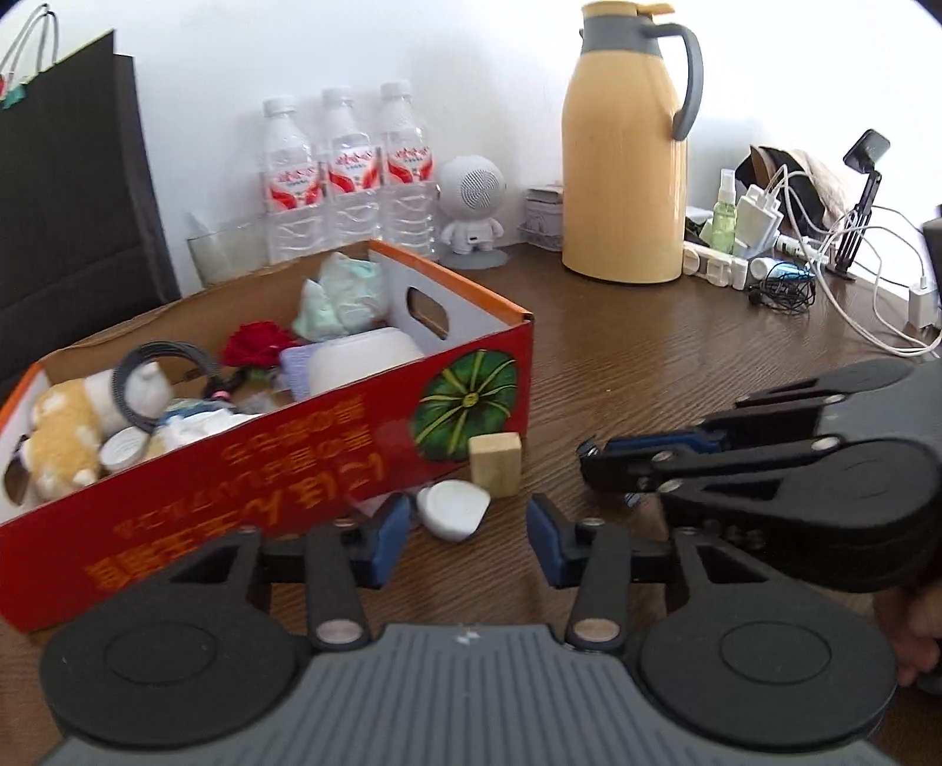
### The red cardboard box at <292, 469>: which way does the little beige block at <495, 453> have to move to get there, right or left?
Left

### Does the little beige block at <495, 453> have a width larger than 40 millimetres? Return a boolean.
False

